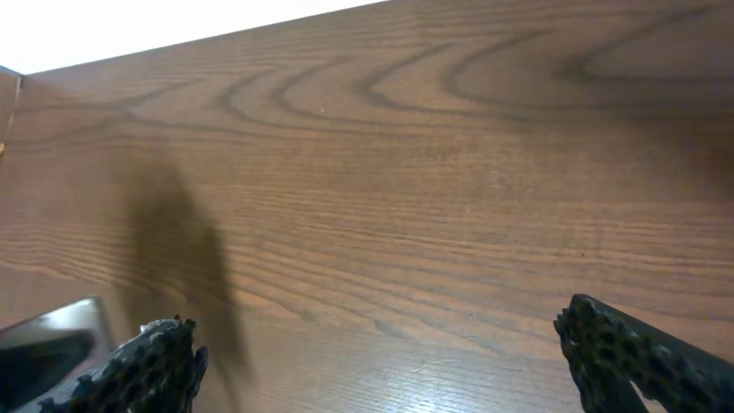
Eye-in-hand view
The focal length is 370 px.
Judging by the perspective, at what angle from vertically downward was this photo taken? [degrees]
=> ~25°.
